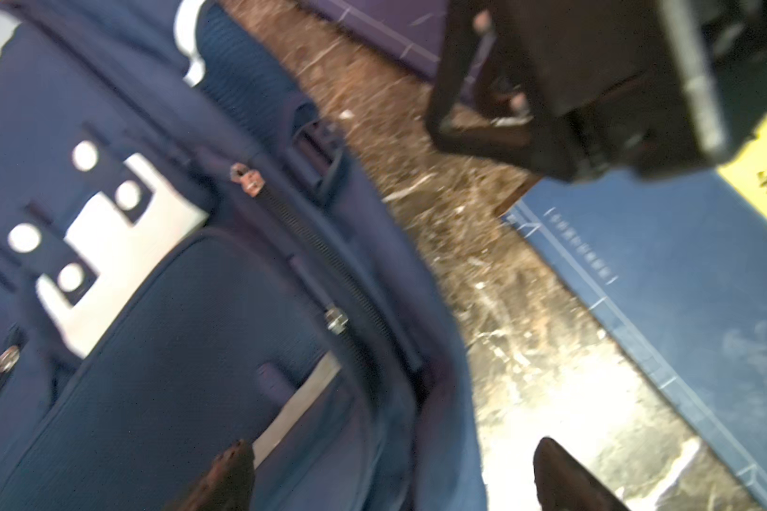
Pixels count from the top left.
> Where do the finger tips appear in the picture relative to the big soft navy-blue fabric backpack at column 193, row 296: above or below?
below
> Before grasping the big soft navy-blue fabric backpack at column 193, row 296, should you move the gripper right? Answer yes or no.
no
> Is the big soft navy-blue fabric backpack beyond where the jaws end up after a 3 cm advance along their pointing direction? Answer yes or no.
yes
